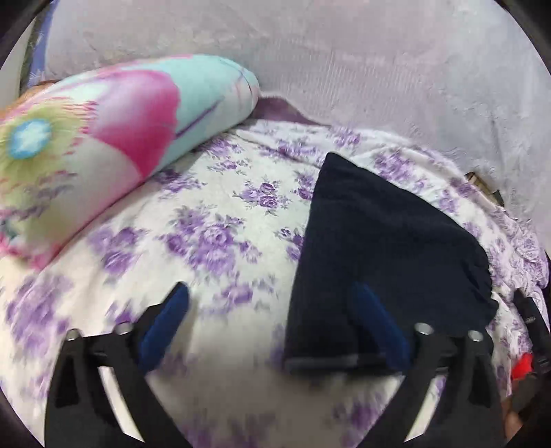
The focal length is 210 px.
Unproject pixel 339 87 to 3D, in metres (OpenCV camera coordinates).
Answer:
(0.120, -0.253, 0.311)

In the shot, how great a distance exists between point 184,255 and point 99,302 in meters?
0.076

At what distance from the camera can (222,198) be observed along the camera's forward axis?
21.1cm

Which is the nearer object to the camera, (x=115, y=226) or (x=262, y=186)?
(x=115, y=226)

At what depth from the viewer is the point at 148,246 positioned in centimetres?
14.2

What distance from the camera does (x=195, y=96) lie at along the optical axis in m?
0.205

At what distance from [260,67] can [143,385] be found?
0.452 meters

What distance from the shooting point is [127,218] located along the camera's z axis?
0.491 feet

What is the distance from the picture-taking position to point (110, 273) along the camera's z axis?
11.3 cm

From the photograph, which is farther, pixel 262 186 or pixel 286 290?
pixel 262 186

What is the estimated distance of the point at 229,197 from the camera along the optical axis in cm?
21.5

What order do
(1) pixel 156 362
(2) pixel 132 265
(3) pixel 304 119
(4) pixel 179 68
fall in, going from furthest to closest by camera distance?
1. (3) pixel 304 119
2. (4) pixel 179 68
3. (2) pixel 132 265
4. (1) pixel 156 362

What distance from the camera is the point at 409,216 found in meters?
0.187

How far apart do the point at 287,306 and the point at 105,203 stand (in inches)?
6.80

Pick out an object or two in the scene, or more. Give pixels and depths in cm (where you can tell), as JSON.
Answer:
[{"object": "bare floral bedsheet", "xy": [214, 220], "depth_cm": 18.5}, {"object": "pants", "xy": [382, 241]}]

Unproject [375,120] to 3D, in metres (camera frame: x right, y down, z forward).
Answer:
(0.185, -0.192, 0.317)

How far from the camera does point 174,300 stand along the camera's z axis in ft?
0.300

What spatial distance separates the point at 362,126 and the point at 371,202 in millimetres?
215
